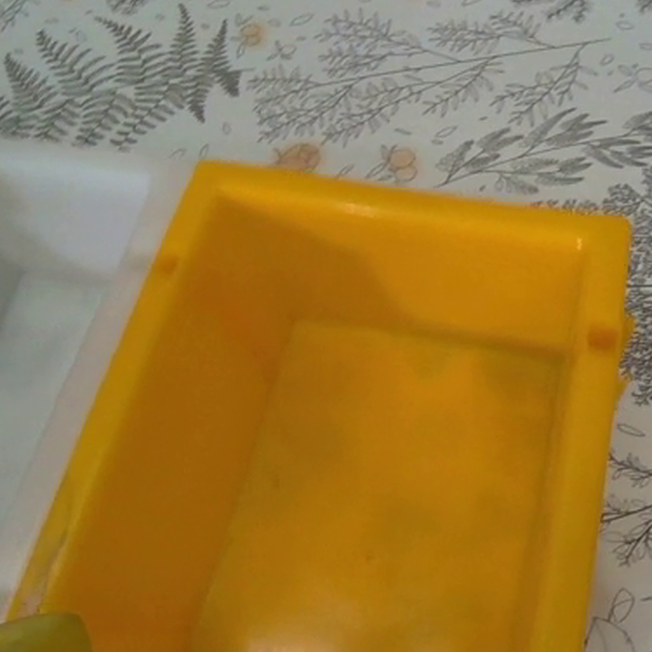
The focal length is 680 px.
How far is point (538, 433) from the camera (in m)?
0.228
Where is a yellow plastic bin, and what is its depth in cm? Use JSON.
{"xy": [320, 534], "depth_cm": 22.3}
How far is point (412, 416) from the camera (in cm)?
23.5
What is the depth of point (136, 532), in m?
0.176
